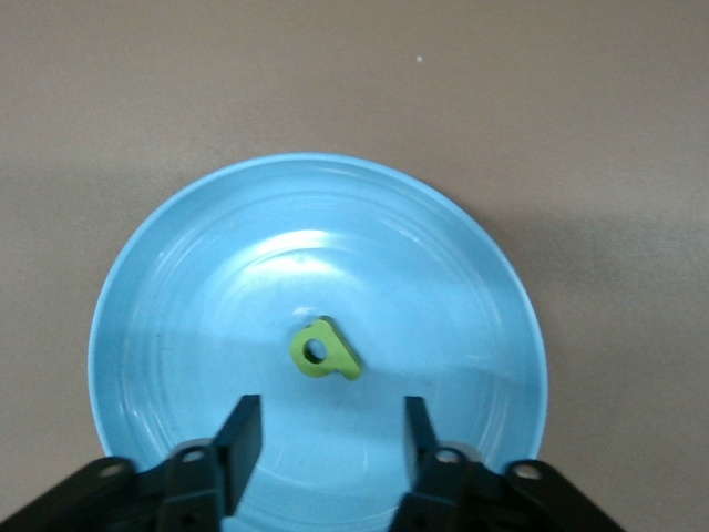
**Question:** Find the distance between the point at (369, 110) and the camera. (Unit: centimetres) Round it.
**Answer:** around 19 centimetres

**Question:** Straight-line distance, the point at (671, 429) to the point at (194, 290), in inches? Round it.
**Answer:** around 9 inches

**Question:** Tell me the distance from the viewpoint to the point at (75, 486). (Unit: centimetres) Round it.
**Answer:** around 10 centimetres

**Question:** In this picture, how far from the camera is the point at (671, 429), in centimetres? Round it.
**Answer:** around 20 centimetres

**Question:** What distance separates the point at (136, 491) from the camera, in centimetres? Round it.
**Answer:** around 11 centimetres

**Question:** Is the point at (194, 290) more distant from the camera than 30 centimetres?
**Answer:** no

